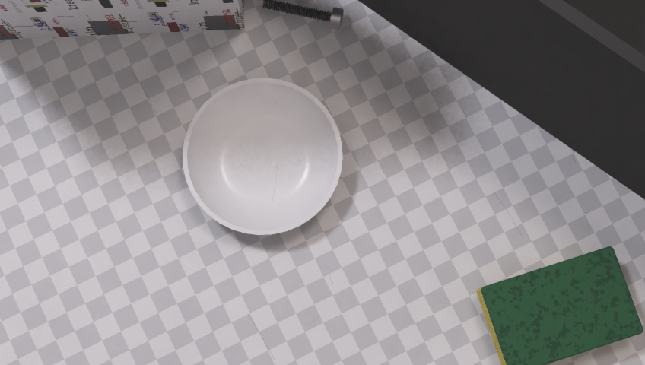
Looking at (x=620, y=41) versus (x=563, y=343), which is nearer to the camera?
(x=620, y=41)

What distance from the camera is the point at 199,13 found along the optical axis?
63.1 centimetres

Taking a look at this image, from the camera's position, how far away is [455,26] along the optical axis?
1.960 feet

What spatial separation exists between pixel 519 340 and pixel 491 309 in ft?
0.09

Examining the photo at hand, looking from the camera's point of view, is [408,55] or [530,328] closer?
[530,328]

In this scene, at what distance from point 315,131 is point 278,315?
0.13m

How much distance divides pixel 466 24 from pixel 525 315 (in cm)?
18.9

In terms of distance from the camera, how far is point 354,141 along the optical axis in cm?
65.3

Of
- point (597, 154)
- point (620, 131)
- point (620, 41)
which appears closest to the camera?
point (620, 41)

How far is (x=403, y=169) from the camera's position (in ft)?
2.13

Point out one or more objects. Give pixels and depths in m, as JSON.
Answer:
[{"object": "bolt", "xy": [307, 12], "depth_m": 0.658}]

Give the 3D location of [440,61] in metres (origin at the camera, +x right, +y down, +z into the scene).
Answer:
(0.082, -0.084, 0.663)

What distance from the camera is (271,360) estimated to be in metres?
0.63

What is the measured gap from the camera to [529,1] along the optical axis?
0.50m

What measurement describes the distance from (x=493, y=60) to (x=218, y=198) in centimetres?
20.2

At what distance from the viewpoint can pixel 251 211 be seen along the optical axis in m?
0.64

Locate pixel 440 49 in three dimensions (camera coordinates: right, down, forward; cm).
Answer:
(8.1, -9.1, 65.1)

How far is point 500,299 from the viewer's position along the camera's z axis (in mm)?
611
